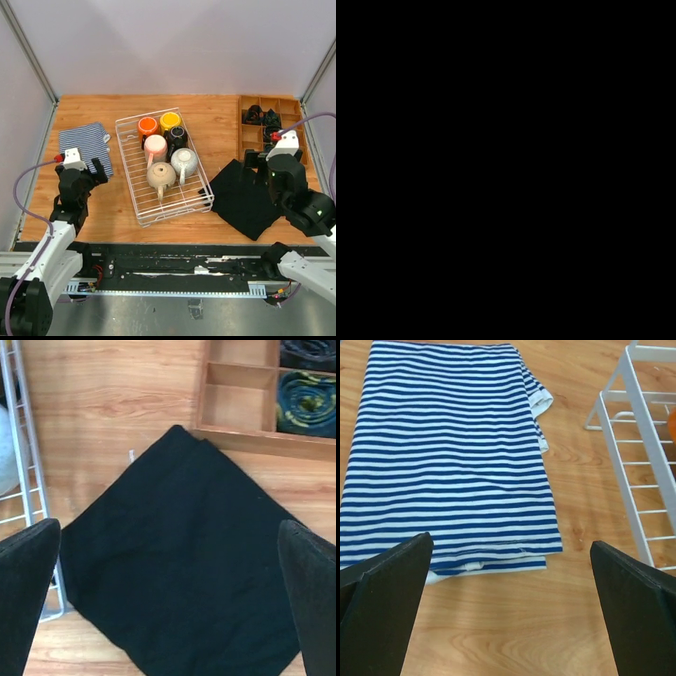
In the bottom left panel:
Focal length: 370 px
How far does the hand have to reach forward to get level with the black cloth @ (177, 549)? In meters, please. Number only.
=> 0.114
